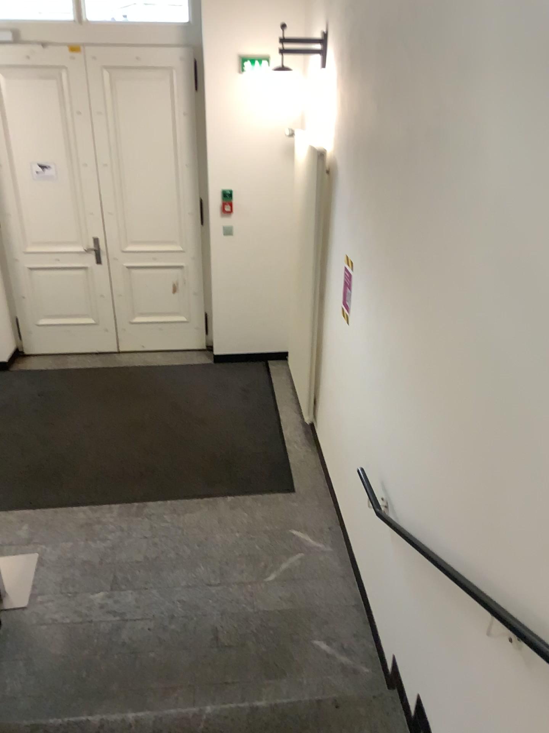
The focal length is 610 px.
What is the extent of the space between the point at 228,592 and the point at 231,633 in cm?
27

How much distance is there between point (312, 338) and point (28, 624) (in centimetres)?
259

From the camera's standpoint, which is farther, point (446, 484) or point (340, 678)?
point (340, 678)

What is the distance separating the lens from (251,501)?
4.10 m

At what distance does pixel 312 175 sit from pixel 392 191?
62.9 inches

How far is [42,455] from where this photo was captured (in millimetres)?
4539

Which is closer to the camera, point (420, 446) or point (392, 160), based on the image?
point (420, 446)

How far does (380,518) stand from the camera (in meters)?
3.02

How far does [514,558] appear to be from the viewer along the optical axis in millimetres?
1631

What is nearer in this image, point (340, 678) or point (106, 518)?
point (340, 678)

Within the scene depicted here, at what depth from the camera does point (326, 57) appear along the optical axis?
13.6ft

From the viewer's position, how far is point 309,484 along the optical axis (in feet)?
13.9

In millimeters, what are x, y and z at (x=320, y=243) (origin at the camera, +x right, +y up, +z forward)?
(323, 792, 4188)

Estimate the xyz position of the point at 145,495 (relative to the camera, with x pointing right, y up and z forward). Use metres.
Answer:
(-0.87, -0.93, 4.14)

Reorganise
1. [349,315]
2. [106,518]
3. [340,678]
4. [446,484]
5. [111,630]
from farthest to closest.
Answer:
[106,518], [349,315], [111,630], [340,678], [446,484]

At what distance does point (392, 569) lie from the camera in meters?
2.89

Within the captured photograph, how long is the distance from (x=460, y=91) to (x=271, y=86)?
241 centimetres

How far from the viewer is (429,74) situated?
2172mm

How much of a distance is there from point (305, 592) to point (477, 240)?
2.33 metres

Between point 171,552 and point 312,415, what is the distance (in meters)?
1.67

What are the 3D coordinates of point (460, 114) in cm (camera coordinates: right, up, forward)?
(59, 76, 190)

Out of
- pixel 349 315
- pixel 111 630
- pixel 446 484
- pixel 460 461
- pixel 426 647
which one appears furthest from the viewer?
pixel 349 315

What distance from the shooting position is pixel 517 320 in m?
1.57
